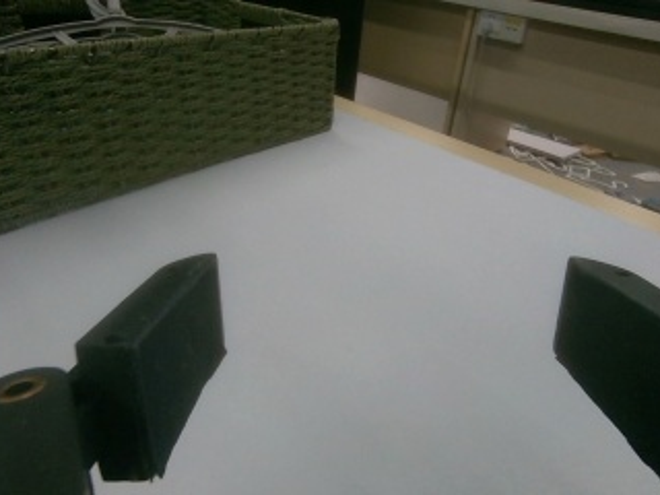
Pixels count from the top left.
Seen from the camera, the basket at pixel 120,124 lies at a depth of 36.1 cm.
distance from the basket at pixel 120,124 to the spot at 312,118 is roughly 21.7 cm
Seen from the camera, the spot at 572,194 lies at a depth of 47.3 cm.
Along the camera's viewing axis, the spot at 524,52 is 153.6 cm out.
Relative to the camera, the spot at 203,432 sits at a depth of 21.4 cm.
